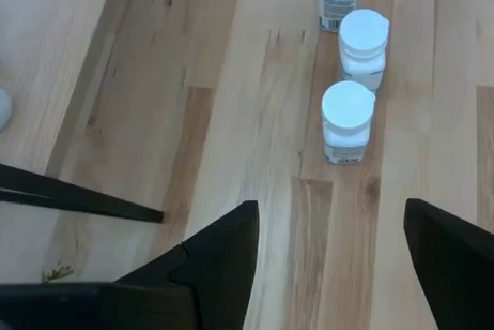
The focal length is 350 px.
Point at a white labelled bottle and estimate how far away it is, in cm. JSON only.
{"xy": [330, 2], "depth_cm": 33.0}
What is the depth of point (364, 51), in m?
0.27
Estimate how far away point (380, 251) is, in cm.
30.3
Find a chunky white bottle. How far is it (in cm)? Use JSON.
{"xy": [346, 99], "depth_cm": 25.8}
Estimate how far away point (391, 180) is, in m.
0.32
